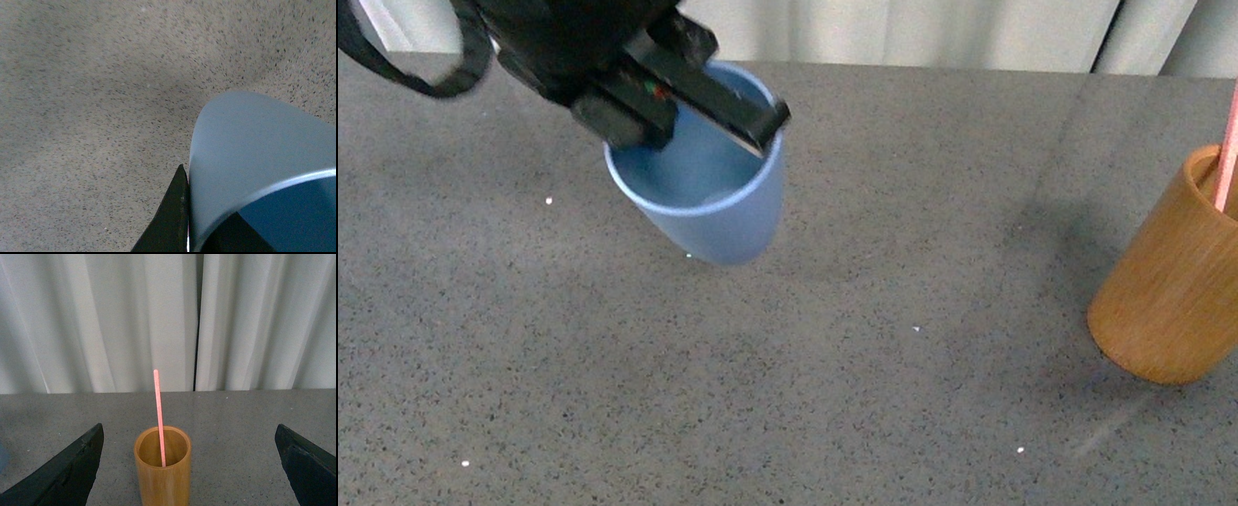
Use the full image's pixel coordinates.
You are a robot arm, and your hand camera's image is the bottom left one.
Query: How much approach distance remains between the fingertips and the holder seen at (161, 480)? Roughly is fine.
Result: 9 cm
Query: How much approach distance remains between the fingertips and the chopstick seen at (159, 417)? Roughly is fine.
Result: 17 cm
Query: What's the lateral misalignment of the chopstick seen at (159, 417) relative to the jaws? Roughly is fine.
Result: 2 cm to the left
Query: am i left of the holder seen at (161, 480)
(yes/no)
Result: No
